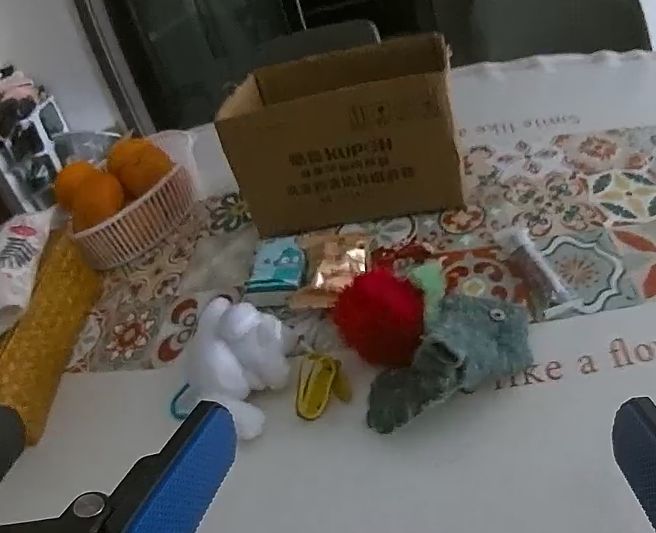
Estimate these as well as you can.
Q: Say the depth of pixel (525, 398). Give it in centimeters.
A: 30.3cm
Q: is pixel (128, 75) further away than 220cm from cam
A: no
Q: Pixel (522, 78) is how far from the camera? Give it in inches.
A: 26.7in
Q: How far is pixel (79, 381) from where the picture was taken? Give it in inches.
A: 18.5in
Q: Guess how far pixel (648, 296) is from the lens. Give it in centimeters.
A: 32.1cm
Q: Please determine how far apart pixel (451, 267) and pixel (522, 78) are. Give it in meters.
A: 0.449m
